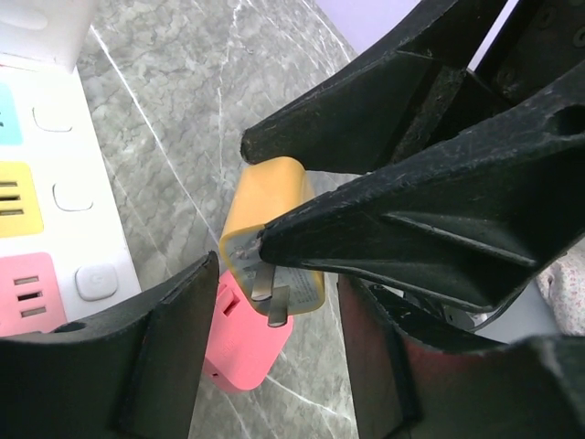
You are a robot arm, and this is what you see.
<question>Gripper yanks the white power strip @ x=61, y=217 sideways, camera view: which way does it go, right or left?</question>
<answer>right</answer>
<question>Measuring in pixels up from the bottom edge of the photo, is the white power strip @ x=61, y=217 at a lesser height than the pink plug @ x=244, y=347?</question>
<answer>no</answer>
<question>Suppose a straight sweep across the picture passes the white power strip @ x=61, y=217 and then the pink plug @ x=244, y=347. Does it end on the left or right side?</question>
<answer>right</answer>
